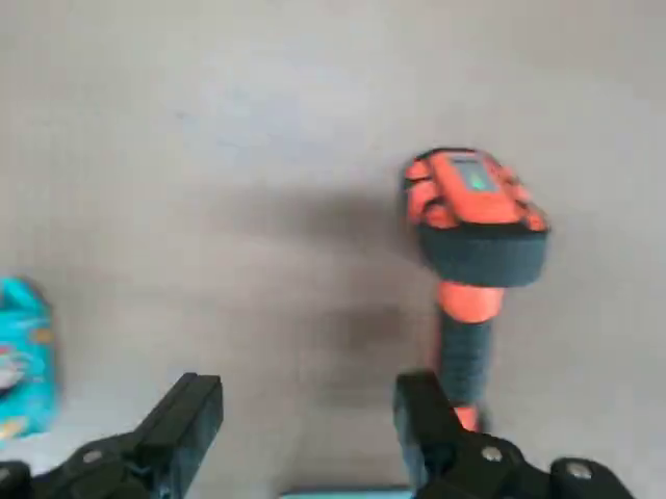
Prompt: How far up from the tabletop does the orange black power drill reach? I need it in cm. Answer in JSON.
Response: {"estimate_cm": 9}

